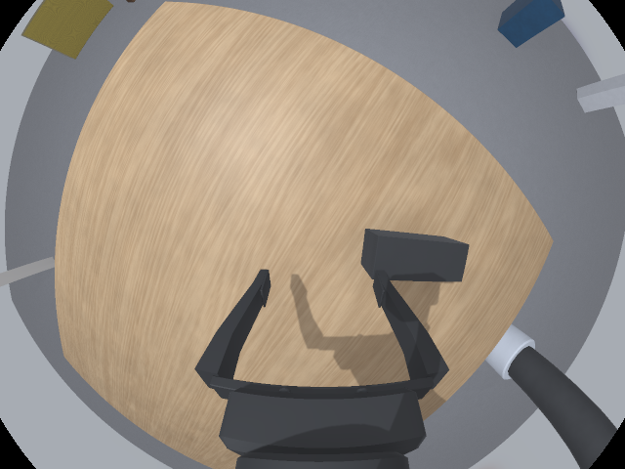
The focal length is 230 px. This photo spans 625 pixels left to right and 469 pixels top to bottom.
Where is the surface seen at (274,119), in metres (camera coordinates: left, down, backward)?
(0.038, -0.116, -0.206)

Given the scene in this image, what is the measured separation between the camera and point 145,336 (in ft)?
0.816

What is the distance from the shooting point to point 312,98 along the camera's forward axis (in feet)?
0.664

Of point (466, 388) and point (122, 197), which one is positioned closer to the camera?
point (122, 197)

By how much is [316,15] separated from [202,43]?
4.089 ft

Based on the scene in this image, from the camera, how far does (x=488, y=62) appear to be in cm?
87.4

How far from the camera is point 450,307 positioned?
236 mm

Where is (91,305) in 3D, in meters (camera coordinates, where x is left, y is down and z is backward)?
(0.389, 0.124, -0.245)

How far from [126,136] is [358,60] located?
11.96 inches

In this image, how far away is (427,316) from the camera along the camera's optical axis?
237 mm

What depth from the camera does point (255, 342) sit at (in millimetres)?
244

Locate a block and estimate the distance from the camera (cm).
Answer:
[413,256], 17.6 cm

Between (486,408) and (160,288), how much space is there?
9.362 feet

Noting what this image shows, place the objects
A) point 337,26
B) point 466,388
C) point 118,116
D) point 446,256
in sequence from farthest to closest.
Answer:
point 466,388
point 337,26
point 118,116
point 446,256

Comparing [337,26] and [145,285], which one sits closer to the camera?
[145,285]

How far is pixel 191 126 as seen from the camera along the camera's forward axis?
20.6cm

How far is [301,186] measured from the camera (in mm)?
217

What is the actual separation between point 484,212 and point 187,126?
36.3cm
